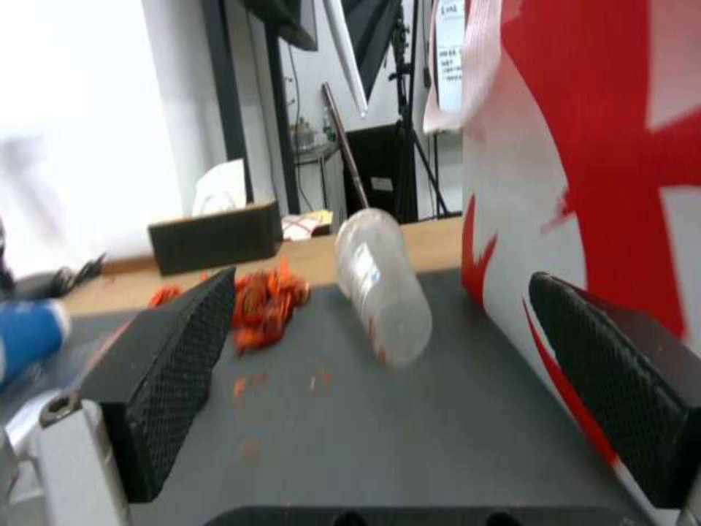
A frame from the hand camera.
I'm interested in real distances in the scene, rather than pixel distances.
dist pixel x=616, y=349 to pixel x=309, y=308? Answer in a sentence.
My estimate is 398 mm.

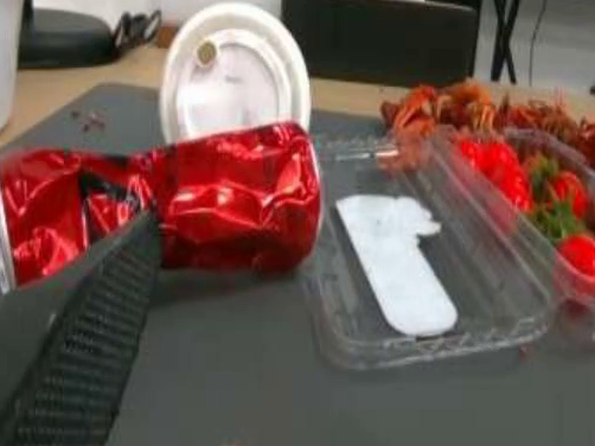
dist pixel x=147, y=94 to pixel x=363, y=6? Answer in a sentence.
My estimate is 252 mm.

